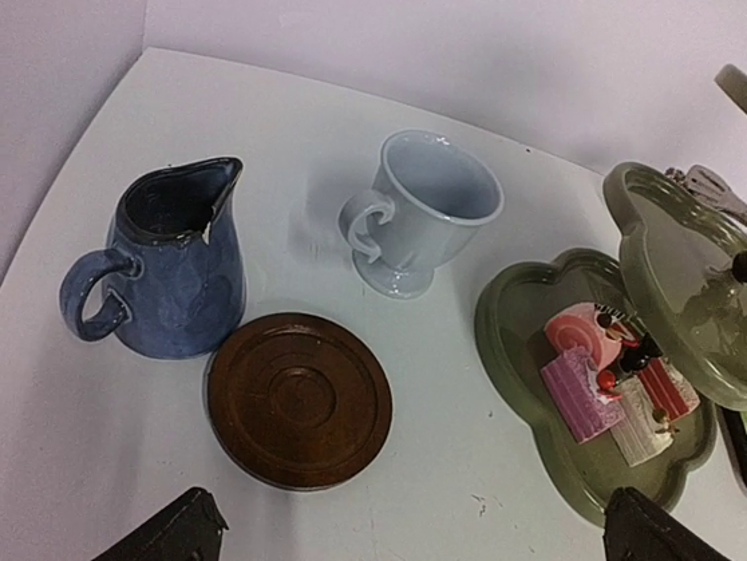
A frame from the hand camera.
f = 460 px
Where would the purple cake land, bottom or top, once the image is given a quarter-turn clockwise? Bottom.
Using top-left origin pixel coordinates, which of the purple cake or the pale mug near [411, 220] has the maximum vertical coordinate? The purple cake.
Which of the gripper's sides, left or right, faces away from the purple cake from the wrist camera's view? Left.
To move the view from the dark blue mug near [168, 269] over to the pale mug near [411, 220], should the frame pan left or right? Right.
With the origin at the pale mug near [411, 220] and x increasing to the right in the image, is the dark blue mug near [168, 269]'s x coordinate positive or negative? Negative.
Suppose you skip the purple cake except when it is nearer the camera than the dark blue mug near [168, 269]. Do you skip the purple cake? Yes.
